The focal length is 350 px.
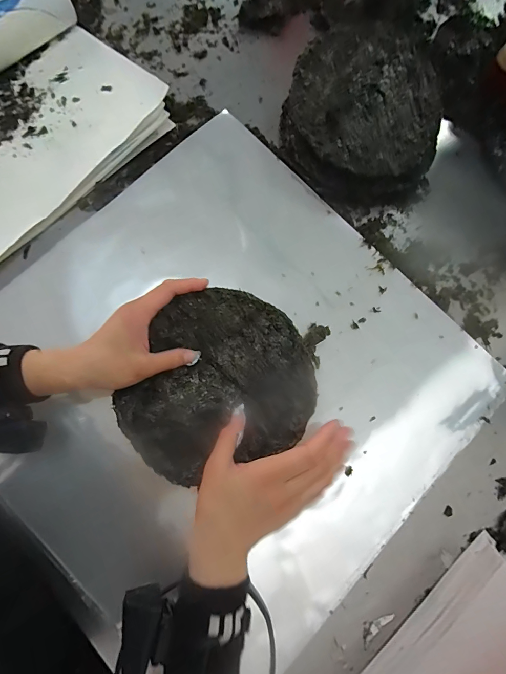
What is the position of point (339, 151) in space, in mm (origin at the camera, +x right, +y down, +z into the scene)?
(104, -221, 424)

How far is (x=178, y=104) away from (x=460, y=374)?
503 millimetres

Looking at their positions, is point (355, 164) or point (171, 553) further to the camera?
point (355, 164)

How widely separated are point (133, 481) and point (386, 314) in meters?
0.368

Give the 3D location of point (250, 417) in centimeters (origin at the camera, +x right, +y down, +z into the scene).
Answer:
(-0.3, 8.1, 34.6)

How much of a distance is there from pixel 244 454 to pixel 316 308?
0.194m

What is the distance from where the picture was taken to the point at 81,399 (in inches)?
16.93

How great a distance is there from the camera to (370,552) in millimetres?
370

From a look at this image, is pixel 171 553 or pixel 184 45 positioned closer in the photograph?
pixel 171 553

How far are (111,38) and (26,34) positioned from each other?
104 millimetres

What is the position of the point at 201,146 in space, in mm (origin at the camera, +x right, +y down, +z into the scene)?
(-65, -242, 452)

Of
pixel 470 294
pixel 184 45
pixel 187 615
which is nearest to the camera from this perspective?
pixel 187 615

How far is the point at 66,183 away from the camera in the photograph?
0.426 m

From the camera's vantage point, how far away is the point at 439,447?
15.61 inches

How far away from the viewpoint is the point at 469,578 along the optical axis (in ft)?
1.187

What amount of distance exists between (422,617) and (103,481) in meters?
0.383

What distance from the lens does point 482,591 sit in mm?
349

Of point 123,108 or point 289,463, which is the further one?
point 123,108

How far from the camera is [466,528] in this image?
386 mm

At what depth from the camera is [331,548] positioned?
365 mm

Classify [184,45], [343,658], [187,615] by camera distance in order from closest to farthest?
[187,615]
[343,658]
[184,45]

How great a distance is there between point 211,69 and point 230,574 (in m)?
0.609

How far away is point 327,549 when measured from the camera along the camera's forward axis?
36.5cm
